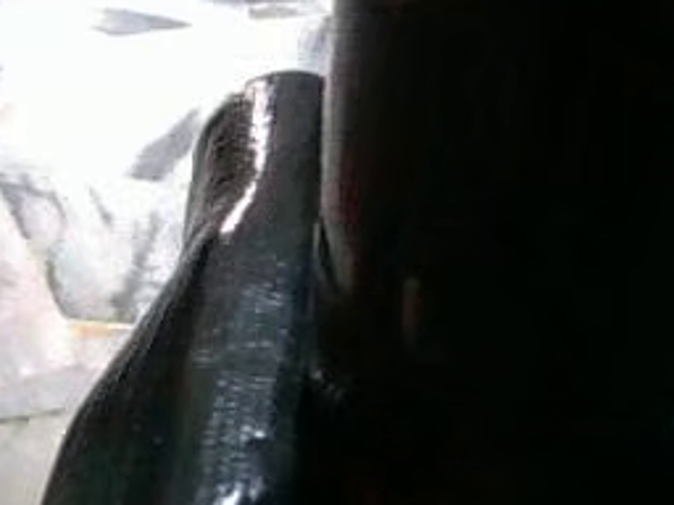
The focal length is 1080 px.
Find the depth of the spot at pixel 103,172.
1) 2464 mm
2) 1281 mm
2
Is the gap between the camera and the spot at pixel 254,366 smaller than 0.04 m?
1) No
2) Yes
1
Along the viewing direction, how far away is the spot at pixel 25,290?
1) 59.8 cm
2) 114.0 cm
2
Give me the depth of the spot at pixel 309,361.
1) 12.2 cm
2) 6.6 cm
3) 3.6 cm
2
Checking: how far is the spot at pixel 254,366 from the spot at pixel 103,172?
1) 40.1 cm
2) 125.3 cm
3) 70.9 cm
2
